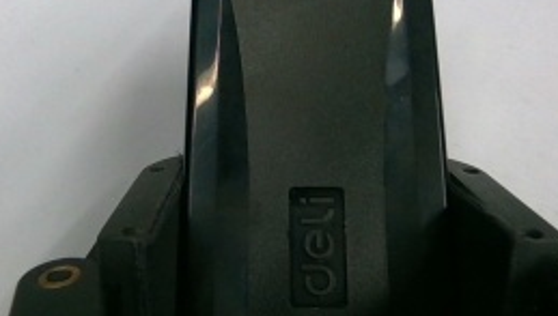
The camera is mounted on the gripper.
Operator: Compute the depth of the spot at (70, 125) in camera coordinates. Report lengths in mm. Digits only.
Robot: 139
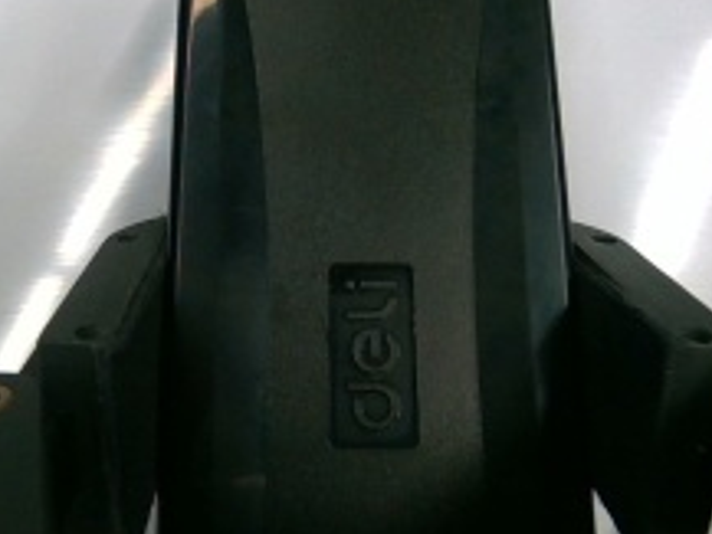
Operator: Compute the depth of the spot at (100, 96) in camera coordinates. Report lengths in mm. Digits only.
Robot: 132
